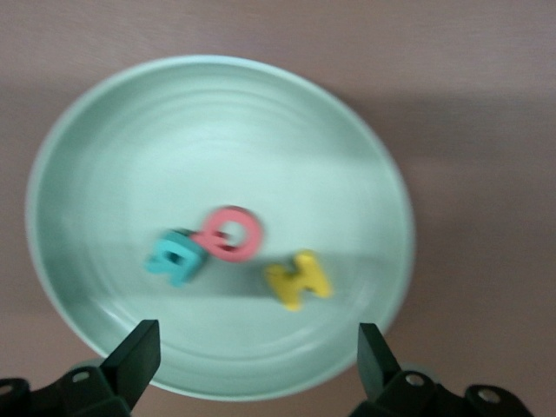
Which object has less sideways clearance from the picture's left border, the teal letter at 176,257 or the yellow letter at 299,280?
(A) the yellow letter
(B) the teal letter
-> B
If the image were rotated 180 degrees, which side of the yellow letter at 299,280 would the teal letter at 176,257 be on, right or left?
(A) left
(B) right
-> B
